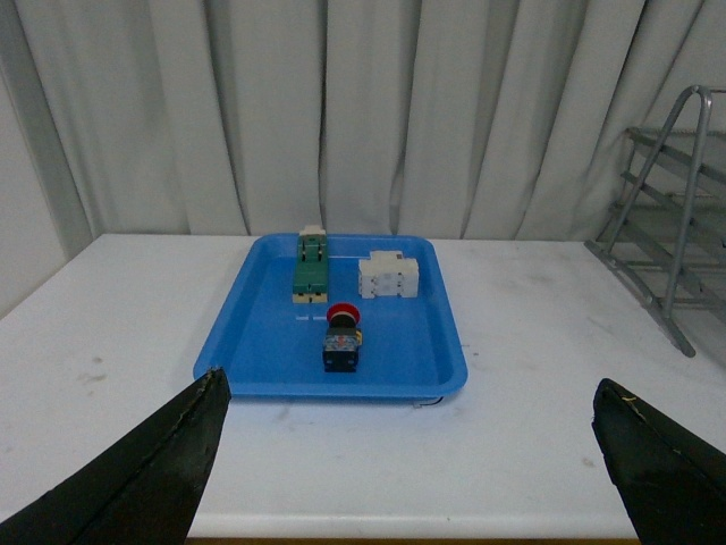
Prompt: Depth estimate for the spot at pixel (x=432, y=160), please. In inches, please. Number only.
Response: 26.0

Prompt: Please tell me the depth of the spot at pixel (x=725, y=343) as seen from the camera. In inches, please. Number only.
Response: 20.6

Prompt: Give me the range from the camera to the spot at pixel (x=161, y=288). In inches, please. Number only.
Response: 24.2

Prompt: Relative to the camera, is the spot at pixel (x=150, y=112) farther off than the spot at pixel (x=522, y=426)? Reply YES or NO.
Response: YES.

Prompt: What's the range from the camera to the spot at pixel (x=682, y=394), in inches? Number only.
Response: 17.9

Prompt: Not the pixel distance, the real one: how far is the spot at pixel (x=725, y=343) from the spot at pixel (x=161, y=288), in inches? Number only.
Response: 27.8

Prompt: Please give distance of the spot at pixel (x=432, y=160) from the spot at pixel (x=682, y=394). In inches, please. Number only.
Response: 16.5

